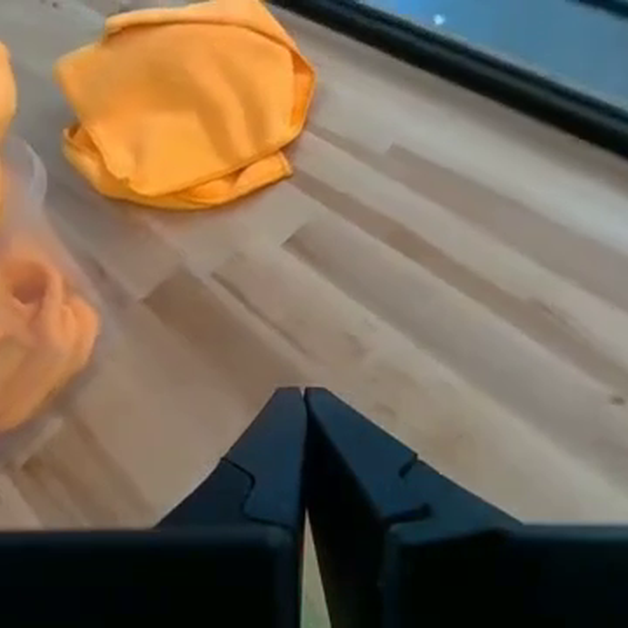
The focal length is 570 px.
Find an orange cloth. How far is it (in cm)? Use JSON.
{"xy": [187, 88], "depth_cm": 42.1}
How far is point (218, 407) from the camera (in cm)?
33.7
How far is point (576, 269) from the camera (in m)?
0.333
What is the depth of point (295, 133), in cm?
41.3
